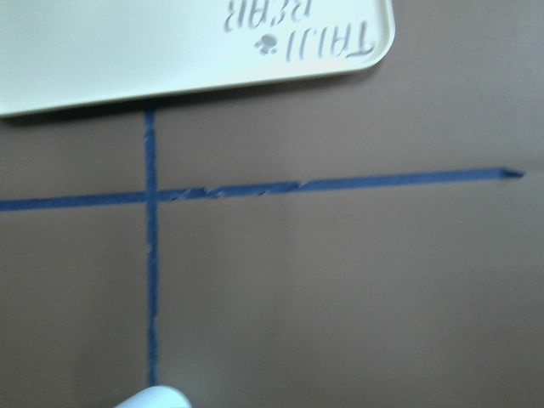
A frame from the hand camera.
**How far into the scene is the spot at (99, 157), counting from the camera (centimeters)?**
34.8 centimeters, roughly.

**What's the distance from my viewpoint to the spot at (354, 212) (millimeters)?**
The depth is 339 millimeters.

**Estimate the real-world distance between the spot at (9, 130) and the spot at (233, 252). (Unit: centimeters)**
Roughly 23.0 centimeters in a straight line.

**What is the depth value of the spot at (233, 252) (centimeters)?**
Around 33.8 centimeters.

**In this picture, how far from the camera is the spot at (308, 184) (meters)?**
It's about 0.342 meters away.

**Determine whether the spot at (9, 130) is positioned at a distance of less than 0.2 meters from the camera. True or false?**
false

